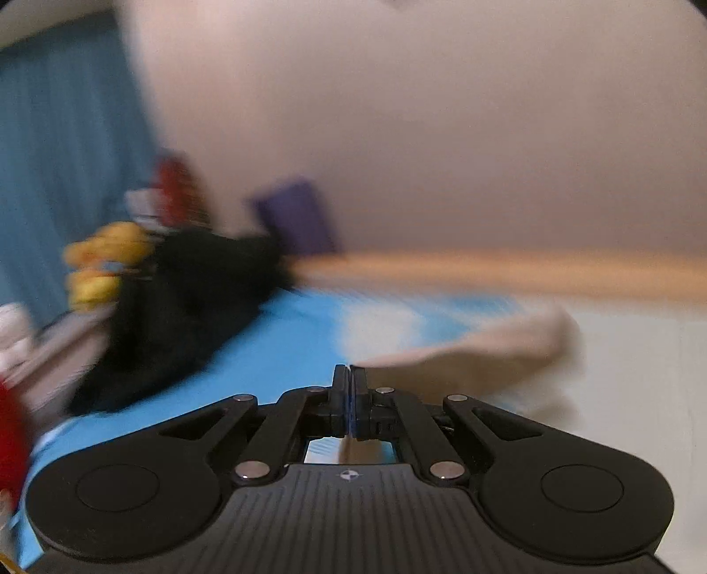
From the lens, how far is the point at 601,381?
0.27 meters

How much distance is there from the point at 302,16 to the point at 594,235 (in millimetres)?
1014

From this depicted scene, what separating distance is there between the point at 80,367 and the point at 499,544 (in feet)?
3.79

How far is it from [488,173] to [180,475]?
2.678ft

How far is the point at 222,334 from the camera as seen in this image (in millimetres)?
586

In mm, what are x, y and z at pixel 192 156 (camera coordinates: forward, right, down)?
(1018, -573, -507)

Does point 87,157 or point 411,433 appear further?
point 87,157

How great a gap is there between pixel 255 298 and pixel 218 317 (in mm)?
87

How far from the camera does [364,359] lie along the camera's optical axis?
458 mm

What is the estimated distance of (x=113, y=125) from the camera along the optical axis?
1.27 metres

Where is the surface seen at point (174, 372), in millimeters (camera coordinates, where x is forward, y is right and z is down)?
(521, -316, 137)

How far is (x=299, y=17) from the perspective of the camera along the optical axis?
733 millimetres

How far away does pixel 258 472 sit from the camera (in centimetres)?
5.6

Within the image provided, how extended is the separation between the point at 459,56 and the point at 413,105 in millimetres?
183

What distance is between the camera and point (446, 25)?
0.55m

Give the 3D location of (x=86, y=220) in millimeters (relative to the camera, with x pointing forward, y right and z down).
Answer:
(1267, -1368, -392)

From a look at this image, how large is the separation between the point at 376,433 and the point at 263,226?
3.365 feet

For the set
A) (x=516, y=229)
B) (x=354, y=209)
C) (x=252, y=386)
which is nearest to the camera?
(x=252, y=386)

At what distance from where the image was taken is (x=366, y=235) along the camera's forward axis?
1054mm

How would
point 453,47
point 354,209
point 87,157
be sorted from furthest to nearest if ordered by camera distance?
point 87,157, point 354,209, point 453,47

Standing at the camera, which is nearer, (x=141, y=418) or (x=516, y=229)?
(x=141, y=418)

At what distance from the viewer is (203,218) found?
3.535 ft

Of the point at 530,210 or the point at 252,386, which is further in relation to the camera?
the point at 530,210
